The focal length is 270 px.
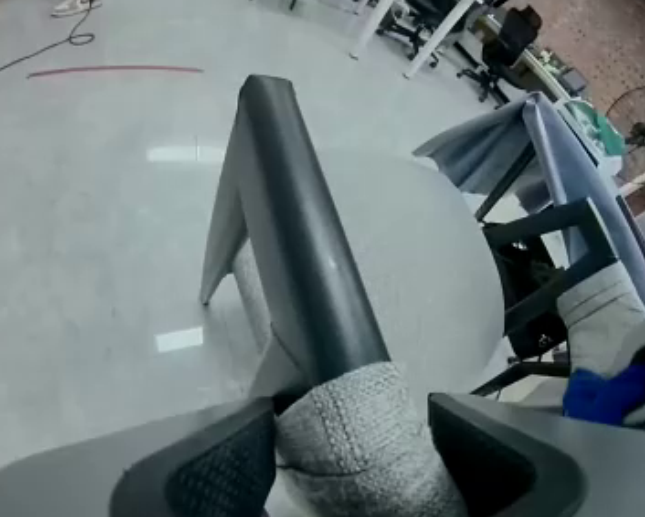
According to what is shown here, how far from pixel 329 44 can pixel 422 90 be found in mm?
778

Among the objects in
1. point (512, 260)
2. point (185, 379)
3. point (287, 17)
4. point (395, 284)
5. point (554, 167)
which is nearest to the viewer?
point (395, 284)

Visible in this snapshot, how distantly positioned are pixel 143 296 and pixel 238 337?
0.249 m

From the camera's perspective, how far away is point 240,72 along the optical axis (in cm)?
107.9

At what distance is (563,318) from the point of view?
12.92 inches

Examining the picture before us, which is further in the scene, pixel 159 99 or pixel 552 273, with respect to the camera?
pixel 159 99

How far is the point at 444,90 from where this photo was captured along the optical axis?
2.067m

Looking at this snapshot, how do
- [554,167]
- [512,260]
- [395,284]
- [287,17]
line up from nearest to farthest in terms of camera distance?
1. [395,284]
2. [554,167]
3. [512,260]
4. [287,17]

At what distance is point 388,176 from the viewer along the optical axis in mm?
395

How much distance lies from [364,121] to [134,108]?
99.8 centimetres

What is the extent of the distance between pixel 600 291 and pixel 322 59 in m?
1.706

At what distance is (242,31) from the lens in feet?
4.067

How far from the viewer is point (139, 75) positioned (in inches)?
33.90

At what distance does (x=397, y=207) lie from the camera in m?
0.374

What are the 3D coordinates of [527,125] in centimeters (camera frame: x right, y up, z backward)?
(35.9, 24.2, -38.5)

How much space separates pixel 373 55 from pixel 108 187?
1955 millimetres

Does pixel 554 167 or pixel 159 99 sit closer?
pixel 554 167

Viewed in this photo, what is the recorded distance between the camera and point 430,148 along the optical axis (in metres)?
0.668

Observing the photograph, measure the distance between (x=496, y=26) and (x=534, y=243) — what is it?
163.16 inches

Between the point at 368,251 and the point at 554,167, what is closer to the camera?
the point at 368,251

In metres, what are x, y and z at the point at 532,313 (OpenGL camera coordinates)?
(0.358, -0.095, -0.389)

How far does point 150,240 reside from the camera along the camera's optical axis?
0.664m

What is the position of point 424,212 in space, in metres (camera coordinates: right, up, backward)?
(0.155, 0.071, -0.399)
